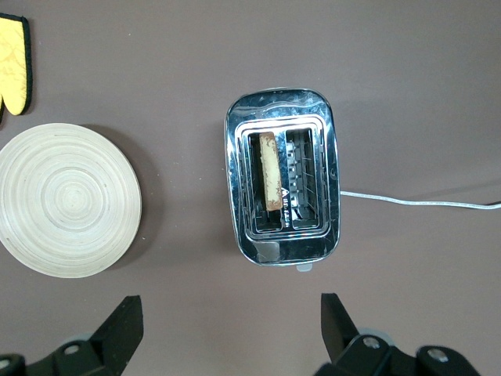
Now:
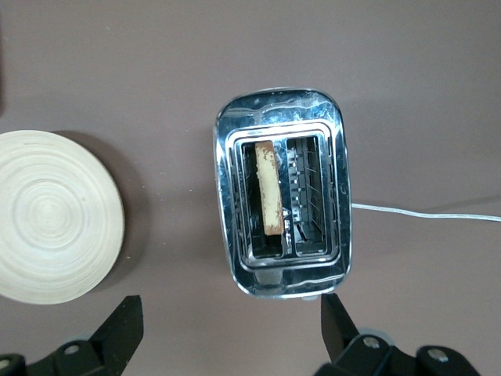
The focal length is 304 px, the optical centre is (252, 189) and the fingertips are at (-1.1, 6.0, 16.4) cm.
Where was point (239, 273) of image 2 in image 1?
[244, 244]
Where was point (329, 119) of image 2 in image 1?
[321, 114]
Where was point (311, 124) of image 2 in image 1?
[306, 118]
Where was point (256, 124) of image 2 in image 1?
[260, 118]
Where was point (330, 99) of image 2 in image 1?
[322, 98]
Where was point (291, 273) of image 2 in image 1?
[288, 244]
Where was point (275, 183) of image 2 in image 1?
[276, 165]
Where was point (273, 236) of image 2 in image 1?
[274, 213]
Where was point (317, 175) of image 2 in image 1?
[311, 163]
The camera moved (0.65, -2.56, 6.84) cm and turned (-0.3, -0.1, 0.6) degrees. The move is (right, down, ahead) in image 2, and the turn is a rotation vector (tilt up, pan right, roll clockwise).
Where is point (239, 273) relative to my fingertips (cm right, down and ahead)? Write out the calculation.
Match in image 1: (244, 244)
Lens distortion: small
With the camera's turn undone = (244, 244) rotated by (0.3, 0.1, -0.6) degrees = (245, 242)
Parallax in y = 242 − 273 = -31 px
Pixels from centre = 242 − 189 = 53 px
Depth = (focal length × move down − pixels from centre × move ahead) / parallax = (304 × (-2.56) − 53 × 6.84) / (-31) = (-778.24 − 362.52) / (-31) = -1140.76 / (-31) = 36.8 cm
Right of the camera = (x − centre x) × depth / focal length = (239 − 252) × 36.8 / 304 = -1.6 cm
Down from the camera = (y − centre y) × depth / focal length = (273 − 189) × 36.8 / 304 = 10.2 cm
Offset = (right, down, depth) − fingertips = (-1.6, 10.2, 36.8) − (-1.1, 6.0, 16.4) = (-0.5, 4.2, 20.4) cm
If I closed now, would that point be between the fingertips? no
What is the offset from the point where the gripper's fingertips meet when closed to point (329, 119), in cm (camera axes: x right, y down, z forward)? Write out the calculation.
Match in image 1: (321, 114)
Lens distortion: small
With the camera's turn undone = (321, 114) rotated by (0.3, 0.1, -0.6) degrees = (321, 112)
Parallax in x = 321 − 329 = -8 px, too small to triangulate
Depth ≈ 33.9 cm
Right of the camera = (x − centre x) × depth / focal length = (329 − 252) × 33.9 / 304 = 8.6 cm
Down from the camera = (y − centre y) × depth / focal length = (119 − 189) × 33.9 / 304 = -7.8 cm
Offset = (right, down, depth) − fingertips = (8.6, -7.8, 33.9) − (-1.1, 6.0, 16.4) = (9.7, -13.8, 17.5) cm
If I closed now, would that point be between the fingertips? no
